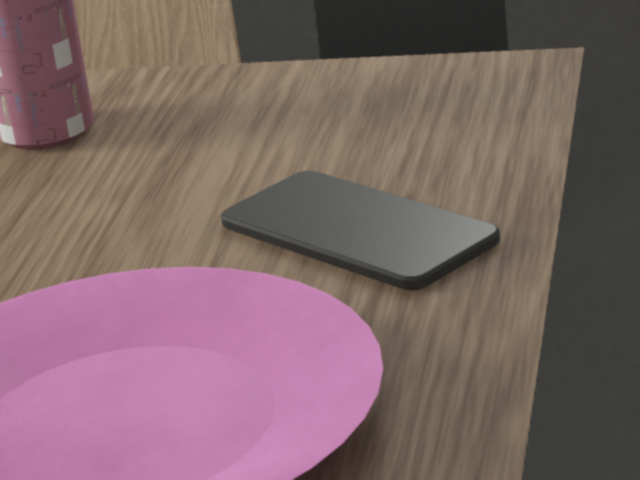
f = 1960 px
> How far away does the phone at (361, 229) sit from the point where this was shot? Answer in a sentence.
Seen from the camera, the phone at (361, 229) lies at a depth of 1.09 metres.
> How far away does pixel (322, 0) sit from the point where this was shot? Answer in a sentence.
Seen from the camera, pixel (322, 0) lies at a depth of 2.74 metres.
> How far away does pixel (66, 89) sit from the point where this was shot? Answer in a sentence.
Seen from the camera, pixel (66, 89) lies at a depth of 1.26 metres.
